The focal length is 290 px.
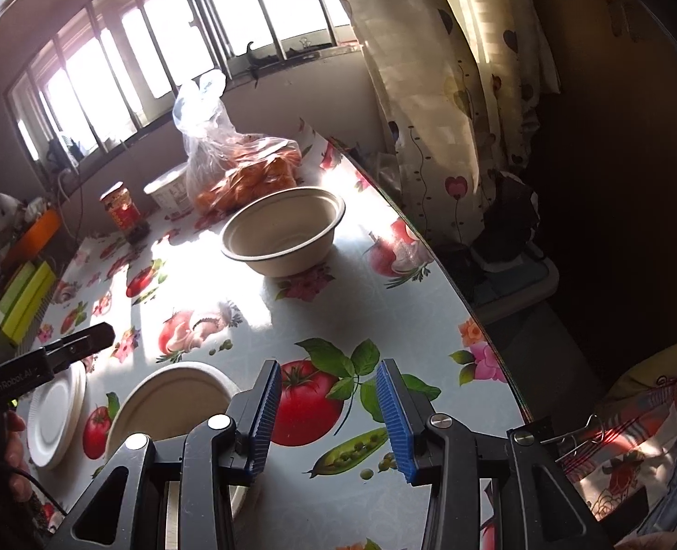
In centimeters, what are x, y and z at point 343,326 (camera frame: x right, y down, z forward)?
(0.4, 4.1, 22.6)

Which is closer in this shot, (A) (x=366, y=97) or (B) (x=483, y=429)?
(B) (x=483, y=429)

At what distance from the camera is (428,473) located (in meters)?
0.061

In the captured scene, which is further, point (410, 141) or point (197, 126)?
point (410, 141)

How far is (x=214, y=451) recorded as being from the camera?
0.060 m

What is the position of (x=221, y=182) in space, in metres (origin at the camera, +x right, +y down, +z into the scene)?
(-0.194, -0.159, 0.435)

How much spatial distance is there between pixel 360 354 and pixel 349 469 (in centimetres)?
8.4

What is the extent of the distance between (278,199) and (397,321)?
0.201 metres

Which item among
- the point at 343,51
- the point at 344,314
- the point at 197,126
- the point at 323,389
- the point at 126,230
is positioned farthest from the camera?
the point at 343,51

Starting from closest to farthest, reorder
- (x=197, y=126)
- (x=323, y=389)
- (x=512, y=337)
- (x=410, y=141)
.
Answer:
(x=323, y=389), (x=197, y=126), (x=410, y=141), (x=512, y=337)

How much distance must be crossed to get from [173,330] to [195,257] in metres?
0.134

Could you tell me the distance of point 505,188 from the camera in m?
0.549

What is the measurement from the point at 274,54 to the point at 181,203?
464 mm

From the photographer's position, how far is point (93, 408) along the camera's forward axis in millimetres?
215

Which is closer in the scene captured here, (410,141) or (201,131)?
(201,131)

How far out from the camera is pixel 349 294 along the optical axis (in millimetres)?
249

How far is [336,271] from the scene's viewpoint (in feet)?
0.905

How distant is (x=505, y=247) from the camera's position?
0.583 m

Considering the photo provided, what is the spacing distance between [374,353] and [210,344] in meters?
0.156

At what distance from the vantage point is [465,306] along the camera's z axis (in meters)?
0.200

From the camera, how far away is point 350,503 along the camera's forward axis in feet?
0.415

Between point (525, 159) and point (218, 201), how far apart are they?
0.817 m

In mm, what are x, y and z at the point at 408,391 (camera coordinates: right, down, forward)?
(25, 41, 93)
